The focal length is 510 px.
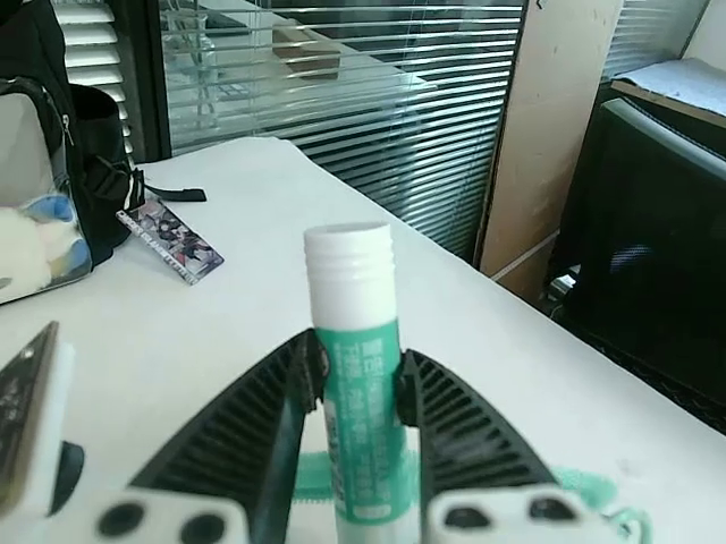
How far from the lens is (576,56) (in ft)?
3.582

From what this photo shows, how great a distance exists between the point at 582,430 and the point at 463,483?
1.257 feet

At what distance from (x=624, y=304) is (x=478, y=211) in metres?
0.678

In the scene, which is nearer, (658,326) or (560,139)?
(658,326)

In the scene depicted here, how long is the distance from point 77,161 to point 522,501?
0.458 meters

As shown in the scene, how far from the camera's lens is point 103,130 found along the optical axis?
17.61 inches

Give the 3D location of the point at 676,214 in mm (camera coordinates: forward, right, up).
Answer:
(487, 287, 55)

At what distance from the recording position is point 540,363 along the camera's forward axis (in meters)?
0.476

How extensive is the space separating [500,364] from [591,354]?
0.309 ft

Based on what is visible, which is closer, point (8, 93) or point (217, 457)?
point (217, 457)

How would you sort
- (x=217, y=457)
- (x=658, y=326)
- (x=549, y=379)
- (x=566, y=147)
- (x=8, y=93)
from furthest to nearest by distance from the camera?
(x=566, y=147)
(x=658, y=326)
(x=549, y=379)
(x=8, y=93)
(x=217, y=457)

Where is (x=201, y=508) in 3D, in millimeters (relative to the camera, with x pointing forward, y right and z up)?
(74, -25, -34)

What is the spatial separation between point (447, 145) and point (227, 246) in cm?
68.1

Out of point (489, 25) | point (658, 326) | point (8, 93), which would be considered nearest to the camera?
point (8, 93)

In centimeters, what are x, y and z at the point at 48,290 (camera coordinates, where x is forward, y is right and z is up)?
(45.2, -28.7, -1.6)

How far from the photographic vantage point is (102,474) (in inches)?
13.35

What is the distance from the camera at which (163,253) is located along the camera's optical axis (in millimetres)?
490

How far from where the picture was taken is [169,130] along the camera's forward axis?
652 millimetres

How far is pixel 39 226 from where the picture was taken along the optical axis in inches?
16.35

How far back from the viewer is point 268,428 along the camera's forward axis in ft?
0.318

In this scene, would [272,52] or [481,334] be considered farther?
[272,52]

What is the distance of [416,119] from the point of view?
39.38 inches

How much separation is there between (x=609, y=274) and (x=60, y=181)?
59.0 centimetres
